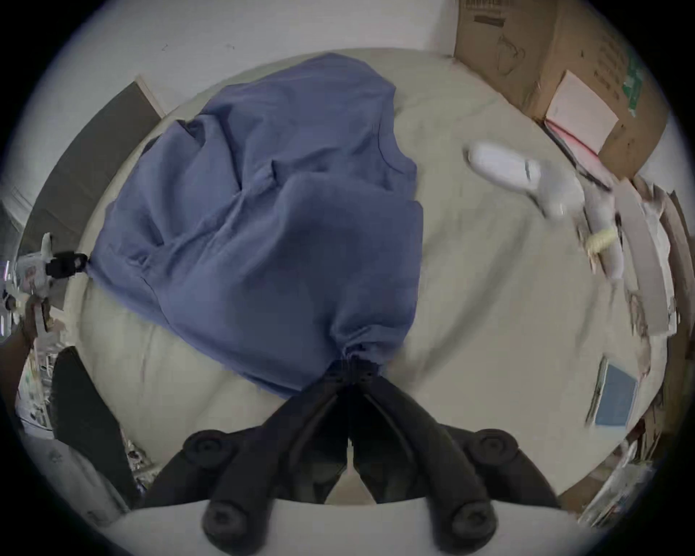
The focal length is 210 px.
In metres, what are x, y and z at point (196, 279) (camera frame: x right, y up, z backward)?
(-0.112, -0.001, -0.127)

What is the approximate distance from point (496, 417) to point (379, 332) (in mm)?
99

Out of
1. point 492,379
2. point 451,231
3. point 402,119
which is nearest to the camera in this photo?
point 492,379

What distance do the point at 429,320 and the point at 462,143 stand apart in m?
0.19

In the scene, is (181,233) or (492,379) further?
(181,233)

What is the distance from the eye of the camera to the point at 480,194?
0.14 meters

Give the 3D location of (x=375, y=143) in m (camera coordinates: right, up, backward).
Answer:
(0.026, 0.124, -0.162)

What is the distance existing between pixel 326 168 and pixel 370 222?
65mm

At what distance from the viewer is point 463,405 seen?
95 mm

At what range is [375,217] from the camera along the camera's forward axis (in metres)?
0.13

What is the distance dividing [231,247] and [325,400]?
0.382 feet

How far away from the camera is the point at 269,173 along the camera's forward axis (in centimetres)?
14.4

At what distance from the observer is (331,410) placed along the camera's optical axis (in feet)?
0.23

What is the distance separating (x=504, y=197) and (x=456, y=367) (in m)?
0.15

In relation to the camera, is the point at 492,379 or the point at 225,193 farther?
the point at 225,193

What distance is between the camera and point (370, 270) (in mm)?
128

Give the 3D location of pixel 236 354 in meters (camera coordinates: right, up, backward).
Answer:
(-0.071, -0.049, -0.114)

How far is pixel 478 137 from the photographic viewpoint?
0.566 ft

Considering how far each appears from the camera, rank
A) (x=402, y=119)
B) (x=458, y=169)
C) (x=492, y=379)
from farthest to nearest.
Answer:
(x=402, y=119)
(x=458, y=169)
(x=492, y=379)

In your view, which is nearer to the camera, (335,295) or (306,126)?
(335,295)

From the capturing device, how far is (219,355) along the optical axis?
0.12 metres

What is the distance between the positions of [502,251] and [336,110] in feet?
0.68

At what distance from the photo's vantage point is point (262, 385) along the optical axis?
0.11 meters
